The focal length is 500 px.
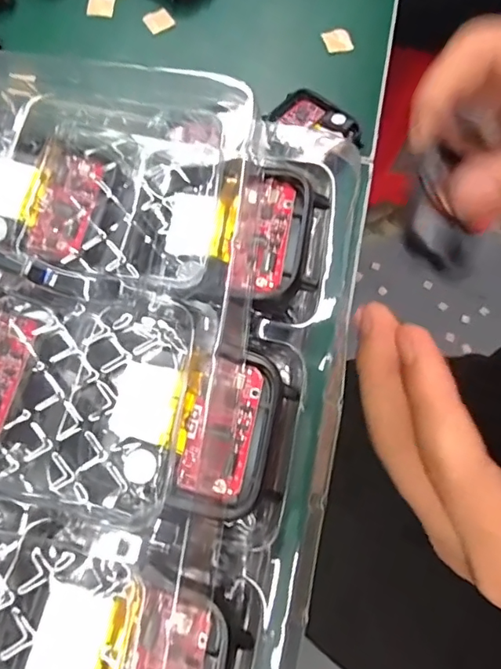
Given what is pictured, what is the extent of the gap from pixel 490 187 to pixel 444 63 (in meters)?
0.048

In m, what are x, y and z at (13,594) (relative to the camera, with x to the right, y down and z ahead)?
(-0.046, 0.050, 0.100)

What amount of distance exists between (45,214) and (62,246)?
1.1 cm

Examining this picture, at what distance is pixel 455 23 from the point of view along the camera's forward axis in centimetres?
59.8

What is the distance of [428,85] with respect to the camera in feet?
0.597

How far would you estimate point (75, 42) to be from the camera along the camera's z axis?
10.46 inches

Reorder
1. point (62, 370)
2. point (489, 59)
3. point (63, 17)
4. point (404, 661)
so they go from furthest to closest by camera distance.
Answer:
1. point (404, 661)
2. point (63, 17)
3. point (489, 59)
4. point (62, 370)

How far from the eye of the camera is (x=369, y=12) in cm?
28.9

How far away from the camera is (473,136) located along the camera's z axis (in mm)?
185

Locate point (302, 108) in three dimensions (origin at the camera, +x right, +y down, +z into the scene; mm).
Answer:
(27, -119, 254)

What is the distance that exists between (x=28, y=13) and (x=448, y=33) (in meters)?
0.548

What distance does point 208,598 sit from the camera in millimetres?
104

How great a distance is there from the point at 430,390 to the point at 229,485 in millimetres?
74

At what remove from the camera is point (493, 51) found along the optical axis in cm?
17.7

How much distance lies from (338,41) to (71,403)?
0.856ft

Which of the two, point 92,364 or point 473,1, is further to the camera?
point 473,1

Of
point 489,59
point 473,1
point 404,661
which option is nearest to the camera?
point 489,59

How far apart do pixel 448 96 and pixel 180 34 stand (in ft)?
0.566

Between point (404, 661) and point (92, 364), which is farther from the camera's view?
point (404, 661)

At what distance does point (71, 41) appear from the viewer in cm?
26.6

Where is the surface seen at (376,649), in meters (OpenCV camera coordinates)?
(0.067, 0.168, 0.299)

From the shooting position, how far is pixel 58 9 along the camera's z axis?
0.885 ft

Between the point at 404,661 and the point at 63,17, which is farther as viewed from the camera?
the point at 404,661
